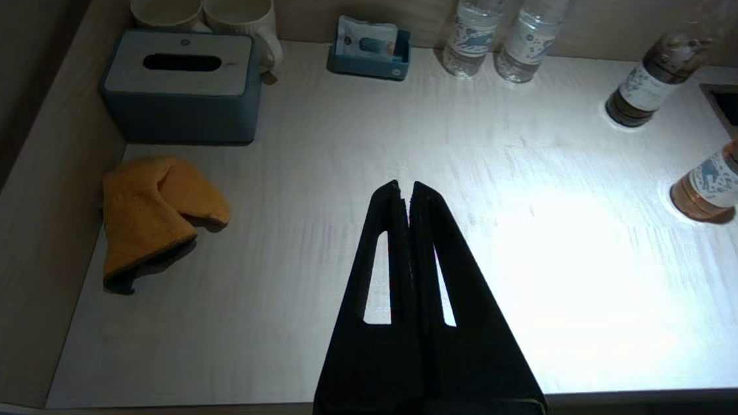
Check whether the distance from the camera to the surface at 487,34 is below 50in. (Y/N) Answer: Y.
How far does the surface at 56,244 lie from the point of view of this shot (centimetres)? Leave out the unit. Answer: 40.8
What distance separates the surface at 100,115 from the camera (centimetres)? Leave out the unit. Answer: 48.2
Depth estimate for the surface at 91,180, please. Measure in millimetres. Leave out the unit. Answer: 467
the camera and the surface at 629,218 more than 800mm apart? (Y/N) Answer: N.
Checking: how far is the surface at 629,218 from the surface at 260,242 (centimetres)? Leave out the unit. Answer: 48.4
